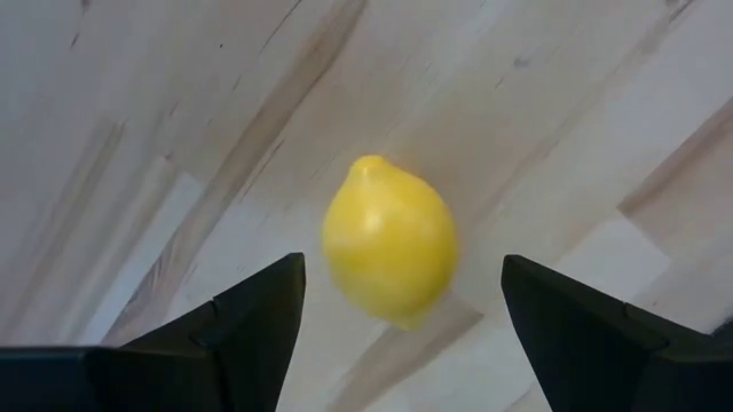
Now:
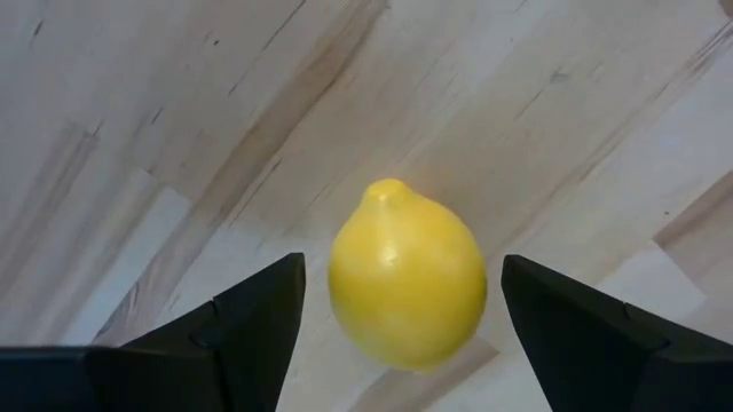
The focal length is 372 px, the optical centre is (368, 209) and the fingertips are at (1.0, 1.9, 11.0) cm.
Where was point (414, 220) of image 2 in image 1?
[392, 189]
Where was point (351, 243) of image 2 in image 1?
[338, 212]
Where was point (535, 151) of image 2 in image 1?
[502, 128]
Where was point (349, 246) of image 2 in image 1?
[337, 215]
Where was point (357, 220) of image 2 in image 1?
[345, 191]
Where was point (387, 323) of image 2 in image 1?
[374, 281]
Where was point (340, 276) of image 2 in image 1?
[331, 243]
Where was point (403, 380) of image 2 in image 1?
[398, 341]
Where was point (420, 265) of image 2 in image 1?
[400, 230]
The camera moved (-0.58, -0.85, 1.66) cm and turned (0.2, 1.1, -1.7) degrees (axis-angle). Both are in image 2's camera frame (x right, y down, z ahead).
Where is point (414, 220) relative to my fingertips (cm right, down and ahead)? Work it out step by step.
In image 1: (392, 189)
Lens distortion: small
Without the rotation = (392, 189) rotated by (-0.2, -1.1, 1.7) degrees = (385, 191)
Disparity in x = 385 - 414 = -29 px
Pixels from centre = 385 - 368 = 17 px
Depth = (focal length * move right - pixels from centre * move ahead) / disparity = (372 * (-0.58) - 17 * 1.66) / (-29) = (-215.76 - 28.22) / (-29) = -243.98 / (-29) = 8.4 cm
Right of the camera = (x - centre x) * depth / focal length = (414 - 368) * 8.4 / 372 = 1.0 cm
Down from the camera = (y - centre y) * depth / focal length = (220 - 209) * 8.4 / 372 = 0.2 cm
Offset = (right, down, depth) - fingertips = (1.0, 0.2, 8.4) - (1.0, 1.9, 11.0) = (0.0, -1.7, -2.6) cm
If I closed now, would that point be between the fingertips? no
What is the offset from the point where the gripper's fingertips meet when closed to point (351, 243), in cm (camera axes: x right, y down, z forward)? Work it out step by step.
In image 1: (338, 212)
Lens distortion: small
Without the rotation = (338, 212) rotated by (-0.2, -1.1, 1.7) degrees = (331, 212)
Disparity in y = 212 - 243 = -31 px
Pixels from centre = 212 - 209 = 3 px
Depth = (focal length * move down - pixels from centre * move ahead) / disparity = (372 * (-0.85) - 3 * 1.66) / (-31) = (-316.2 - 4.98) / (-31) = -321.18 / (-31) = 10.4 cm
Right of the camera = (x - centre x) * depth / focal length = (351 - 368) * 10.4 / 372 = -0.5 cm
Down from the camera = (y - centre y) * depth / focal length = (243 - 209) * 10.4 / 372 = 1.0 cm
Offset = (right, down, depth) - fingertips = (-0.5, 1.0, 10.4) - (1.0, 1.9, 11.0) = (-1.5, -0.9, -0.6) cm
If I closed now, would that point be between the fingertips? maybe
